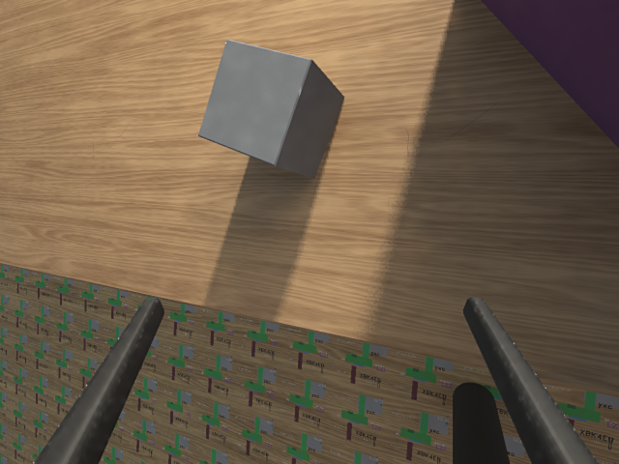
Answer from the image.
The nearer to the camera, of the spot at pixel (20, 387) and the cube at (272, 107), is the cube at (272, 107).
Of the two, the spot at pixel (28, 304) and the spot at pixel (392, 221), the one nearest the camera is the spot at pixel (392, 221).
Relative to the camera, the spot at pixel (529, 239) sits at a depth of 16 cm.
The depth of the spot at pixel (298, 86) is 15 cm.
The spot at pixel (460, 239) lies at roughly 17 cm from the camera.
The Euclidean distance from the spot at pixel (392, 221) to the cube at (272, 107) measures 9 cm.
